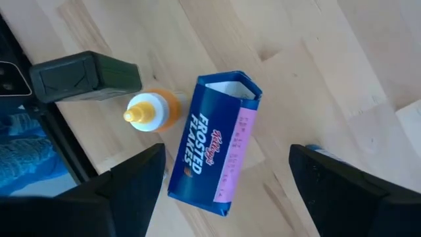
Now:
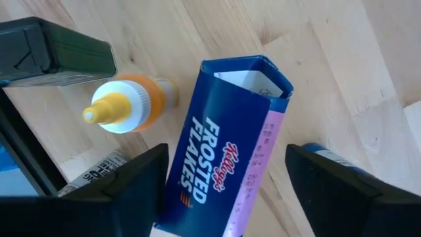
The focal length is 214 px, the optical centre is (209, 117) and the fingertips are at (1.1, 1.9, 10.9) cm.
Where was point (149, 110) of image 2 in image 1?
[168, 114]
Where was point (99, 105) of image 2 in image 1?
[134, 109]
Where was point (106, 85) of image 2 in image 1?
[137, 96]
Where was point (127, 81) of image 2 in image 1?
[152, 94]
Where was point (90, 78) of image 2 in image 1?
[122, 93]
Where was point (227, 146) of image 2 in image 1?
[214, 132]
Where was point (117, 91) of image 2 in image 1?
[145, 100]
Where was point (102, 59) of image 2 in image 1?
[132, 78]
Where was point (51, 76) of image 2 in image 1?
[97, 91]
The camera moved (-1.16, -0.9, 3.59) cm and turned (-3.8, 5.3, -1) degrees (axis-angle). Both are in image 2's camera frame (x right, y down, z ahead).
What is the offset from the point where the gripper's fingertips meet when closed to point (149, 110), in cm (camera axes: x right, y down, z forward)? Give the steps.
Match in image 1: (168, 114)
Lens distortion: small
With the camera's turn undone = (168, 114) rotated by (3.8, -5.3, 1) degrees = (147, 99)
Parallax in y = 99 − 110 = -11 px
Pixels from centre = 99 − 117 = -18 px
Depth = (focal length × move down − pixels from centre × move ahead) / parallax = (214 × (-0.9) − (-18) × 3.59) / (-11) = (-192.6 − (-64.62)) / (-11) = -127.98 / (-11) = 11.6 cm
Right of the camera = (x − centre x) × depth / focal length = (149 − 209) × 11.6 / 214 = -3.3 cm
Down from the camera = (y − centre y) × depth / focal length = (110 − 117) × 11.6 / 214 = -0.4 cm
From the fingertips = (right, down, depth) − fingertips = (-3.3, -0.4, 11.6) − (1.1, 1.9, 10.9) = (-4.4, -2.3, 0.7) cm
Would closing now pinch that exact spot? no
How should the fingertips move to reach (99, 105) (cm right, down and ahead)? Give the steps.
Match in image 1: (134, 109)
Lens distortion: small
With the camera's turn undone = (134, 109) rotated by (3.8, -5.3, 1) degrees = (111, 93)
Parallax in x = 111 − 99 = 12 px
Pixels from centre = 111 − 209 = -98 px
Depth = (focal length × move right − pixels from centre × move ahead) / parallax = (214 × (-1.16) − (-98) × 3.59) / 12 = (-248.24 − (-351.82)) / 12 = 103.58 / 12 = 8.6 cm
Right of the camera = (x − centre x) × depth / focal length = (99 − 209) × 8.6 / 214 = -4.4 cm
Down from the camera = (y − centre y) × depth / focal length = (105 − 117) × 8.6 / 214 = -0.5 cm
From the fingertips = (right, down, depth) − fingertips = (-4.4, -0.5, 8.6) − (1.1, 1.9, 10.9) = (-5.5, -2.4, -2.3) cm
Would closing now pinch that exact spot? no
